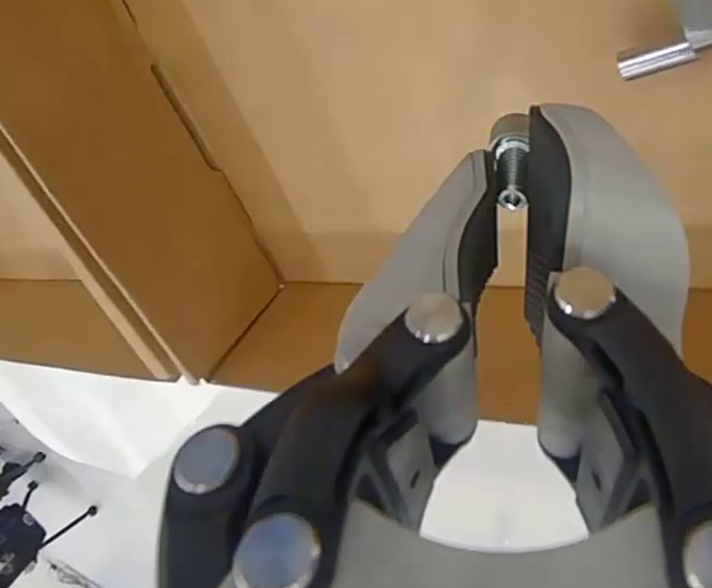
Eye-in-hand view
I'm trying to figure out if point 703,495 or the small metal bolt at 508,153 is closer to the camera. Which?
Point 703,495.
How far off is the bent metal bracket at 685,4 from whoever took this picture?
Approximately 13.2 centimeters.
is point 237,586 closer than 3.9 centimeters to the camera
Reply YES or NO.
NO
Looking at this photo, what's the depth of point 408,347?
Maybe 8.9 centimeters.
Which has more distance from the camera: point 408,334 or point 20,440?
The more distant is point 20,440.
